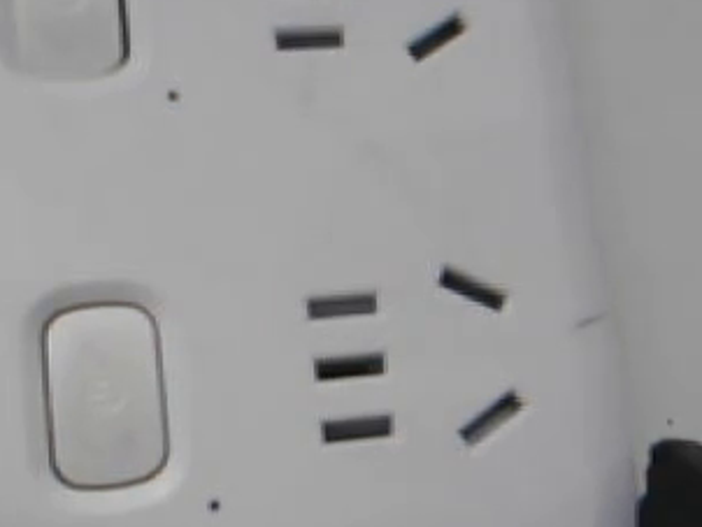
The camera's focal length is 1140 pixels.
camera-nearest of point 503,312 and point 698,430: point 503,312
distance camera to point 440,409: 11.8cm
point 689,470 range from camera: 11.2cm
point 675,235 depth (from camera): 16.5cm
